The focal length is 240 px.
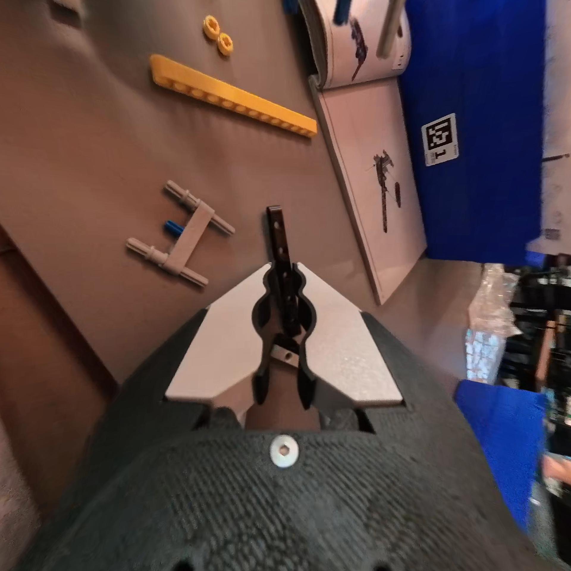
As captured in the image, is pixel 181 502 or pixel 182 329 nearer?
pixel 181 502

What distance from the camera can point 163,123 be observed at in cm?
11.2

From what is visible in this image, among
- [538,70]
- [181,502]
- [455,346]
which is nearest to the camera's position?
[181,502]

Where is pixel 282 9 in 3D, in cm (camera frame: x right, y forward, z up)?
(-0.2, 15.1, 17.4)

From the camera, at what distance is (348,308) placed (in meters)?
0.096

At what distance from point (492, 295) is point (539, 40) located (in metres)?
0.441

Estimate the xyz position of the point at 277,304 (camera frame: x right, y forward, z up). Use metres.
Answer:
(-0.005, 0.162, -0.013)

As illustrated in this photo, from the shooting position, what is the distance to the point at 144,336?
0.112 meters

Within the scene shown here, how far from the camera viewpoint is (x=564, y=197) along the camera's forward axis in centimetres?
19.8

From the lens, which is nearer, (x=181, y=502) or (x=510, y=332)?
(x=181, y=502)

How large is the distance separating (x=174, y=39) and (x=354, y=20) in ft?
0.419

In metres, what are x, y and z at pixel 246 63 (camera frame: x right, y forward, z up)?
(-0.023, 0.137, 0.127)

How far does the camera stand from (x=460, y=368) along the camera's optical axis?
425 mm

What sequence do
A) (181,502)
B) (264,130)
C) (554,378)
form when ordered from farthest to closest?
(554,378) > (264,130) > (181,502)

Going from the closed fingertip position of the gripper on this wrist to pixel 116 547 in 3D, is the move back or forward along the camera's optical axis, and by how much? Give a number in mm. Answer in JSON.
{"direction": "back", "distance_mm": 114}

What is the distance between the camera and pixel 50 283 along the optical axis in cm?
9.1

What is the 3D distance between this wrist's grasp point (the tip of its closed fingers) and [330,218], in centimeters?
6.4

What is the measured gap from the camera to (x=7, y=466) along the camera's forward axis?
89 millimetres

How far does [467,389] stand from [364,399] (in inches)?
18.66

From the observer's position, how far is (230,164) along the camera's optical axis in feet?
0.441

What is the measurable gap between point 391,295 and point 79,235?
10.12 inches

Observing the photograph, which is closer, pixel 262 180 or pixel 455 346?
pixel 262 180

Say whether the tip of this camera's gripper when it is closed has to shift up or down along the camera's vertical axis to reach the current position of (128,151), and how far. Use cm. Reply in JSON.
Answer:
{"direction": "up", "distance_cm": 4.4}

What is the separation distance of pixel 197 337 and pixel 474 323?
550mm

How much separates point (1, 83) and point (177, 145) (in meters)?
0.056

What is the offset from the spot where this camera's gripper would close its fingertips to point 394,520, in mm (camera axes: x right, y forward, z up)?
(19, -112, -55)

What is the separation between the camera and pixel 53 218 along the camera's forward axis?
9.1 cm
